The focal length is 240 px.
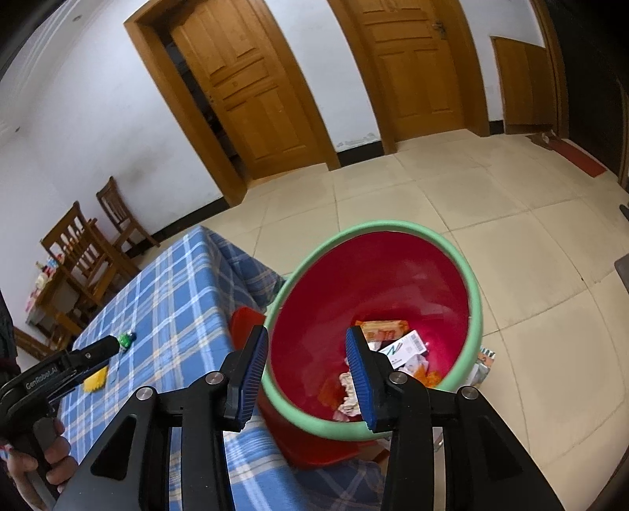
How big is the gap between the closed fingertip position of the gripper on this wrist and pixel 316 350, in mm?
253

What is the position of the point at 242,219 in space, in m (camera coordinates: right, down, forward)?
(-0.489, -0.365, 1.718)

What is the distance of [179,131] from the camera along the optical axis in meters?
1.449

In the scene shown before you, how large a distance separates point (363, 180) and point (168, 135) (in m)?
1.523

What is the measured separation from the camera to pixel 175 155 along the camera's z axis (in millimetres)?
1600

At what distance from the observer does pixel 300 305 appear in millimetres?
334

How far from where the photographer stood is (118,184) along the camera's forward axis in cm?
169.7

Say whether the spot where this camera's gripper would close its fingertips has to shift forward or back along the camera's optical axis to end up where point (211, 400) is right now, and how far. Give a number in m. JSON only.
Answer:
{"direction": "back", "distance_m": 0.065}

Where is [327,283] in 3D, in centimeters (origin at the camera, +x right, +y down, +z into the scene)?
(2.6, 2.1, 34.7)

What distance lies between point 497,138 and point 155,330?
228.0cm

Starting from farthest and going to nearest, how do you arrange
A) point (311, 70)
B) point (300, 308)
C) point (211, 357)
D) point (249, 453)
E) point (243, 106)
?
point (243, 106)
point (311, 70)
point (300, 308)
point (211, 357)
point (249, 453)

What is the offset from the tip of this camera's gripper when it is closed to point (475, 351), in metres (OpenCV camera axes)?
(0.131, 0.029, 0.023)

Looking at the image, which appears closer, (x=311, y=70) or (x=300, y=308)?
(x=300, y=308)

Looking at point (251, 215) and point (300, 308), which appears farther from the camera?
point (251, 215)

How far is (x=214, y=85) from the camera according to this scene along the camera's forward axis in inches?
58.94

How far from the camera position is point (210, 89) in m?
1.533

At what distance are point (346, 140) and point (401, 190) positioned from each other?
2.044ft

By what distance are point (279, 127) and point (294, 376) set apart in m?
1.952

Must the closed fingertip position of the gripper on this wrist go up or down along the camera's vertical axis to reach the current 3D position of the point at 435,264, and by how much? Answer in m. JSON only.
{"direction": "up", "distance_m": 0.042}

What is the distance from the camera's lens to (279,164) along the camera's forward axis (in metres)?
2.008

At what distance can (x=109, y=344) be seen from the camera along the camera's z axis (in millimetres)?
154

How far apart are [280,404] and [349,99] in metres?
1.727

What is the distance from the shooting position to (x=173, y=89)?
1212 millimetres

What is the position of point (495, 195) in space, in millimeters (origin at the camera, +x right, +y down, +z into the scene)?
(962, -383, 945)

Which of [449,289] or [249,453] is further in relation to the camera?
[449,289]

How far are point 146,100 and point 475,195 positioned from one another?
2.304 m

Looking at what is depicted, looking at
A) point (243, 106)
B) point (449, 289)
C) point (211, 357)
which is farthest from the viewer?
point (243, 106)
